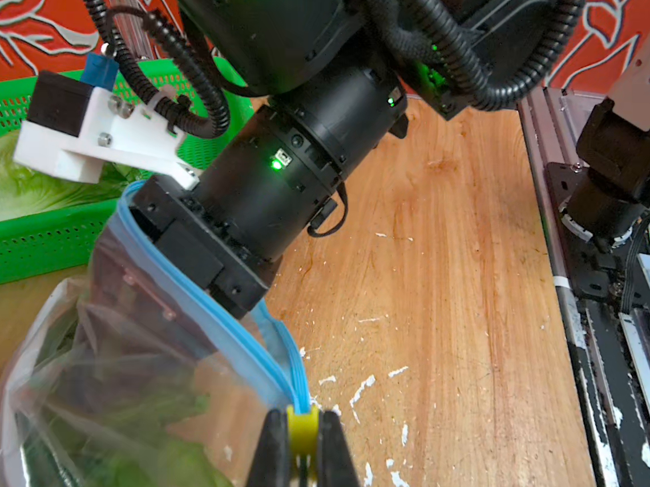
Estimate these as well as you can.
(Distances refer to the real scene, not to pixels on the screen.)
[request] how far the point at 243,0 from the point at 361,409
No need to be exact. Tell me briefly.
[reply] roughly 29 centimeters
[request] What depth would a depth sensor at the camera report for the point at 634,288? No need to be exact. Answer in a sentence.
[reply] I'd estimate 41 centimeters.
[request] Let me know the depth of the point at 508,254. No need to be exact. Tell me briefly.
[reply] Looks like 43 centimeters.
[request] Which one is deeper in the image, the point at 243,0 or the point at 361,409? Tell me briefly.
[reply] The point at 361,409, I'd say.
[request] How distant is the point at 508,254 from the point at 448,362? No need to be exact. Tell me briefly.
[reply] approx 15 centimeters
